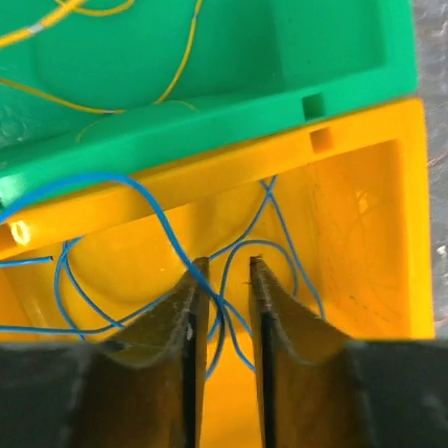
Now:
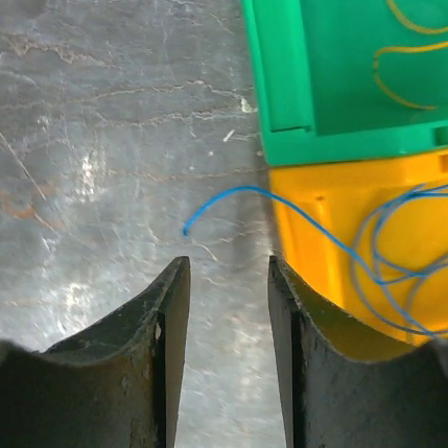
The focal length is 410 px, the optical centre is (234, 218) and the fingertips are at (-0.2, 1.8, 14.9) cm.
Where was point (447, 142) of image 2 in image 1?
[1, 206]
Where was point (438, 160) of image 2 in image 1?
out of view
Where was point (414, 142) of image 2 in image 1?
out of view
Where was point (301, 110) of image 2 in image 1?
out of view
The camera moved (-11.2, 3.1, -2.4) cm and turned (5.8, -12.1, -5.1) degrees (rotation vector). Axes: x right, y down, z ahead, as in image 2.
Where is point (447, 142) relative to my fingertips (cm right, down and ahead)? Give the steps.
Match in image 1: (1, 206)
Lens distortion: small
With the camera's turn undone = (1, 206) rotated by (-5.8, 12.1, 5.1) degrees = (105, 232)
Shift in x = 105 - 447 = -342 px
Pixels from centre = 105 - 234 = -129 px
Depth = (focal length * move right - pixels from centre * move ahead) / shift = (410 * (-11.2) - (-129) * (-2.4)) / (-342) = (-4592 - 309.6) / (-342) = -4901.6 / (-342) = 14.3 cm
Right of the camera = (x - centre x) * depth / focal length = (447 - 234) * 14.3 / 410 = 7.4 cm
Down from the camera = (y - centre y) * depth / focal length = (142 - 218) * 14.3 / 410 = -2.7 cm
Offset = (right, down, depth) - fingertips = (7.4, -2.7, 14.3) - (-0.2, 1.8, 14.9) = (7.6, -4.5, -0.6) cm
Would the fingertips close on that exact spot? no
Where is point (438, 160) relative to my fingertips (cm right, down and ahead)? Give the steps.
Match in image 1: out of view, so can't triangulate
Depth by eye ≈ 14.2 cm
Right of the camera = (x - centre x) * depth / focal length = (438 - 234) * 14.2 / 410 = 7.1 cm
Down from the camera = (y - centre y) * depth / focal length = (160 - 218) * 14.2 / 410 = -2.0 cm
Offset = (right, down, depth) - fingertips = (7.1, -2.0, 14.2) - (-0.2, 1.8, 14.9) = (7.3, -3.8, -0.7) cm
Would the fingertips close on that exact spot? no
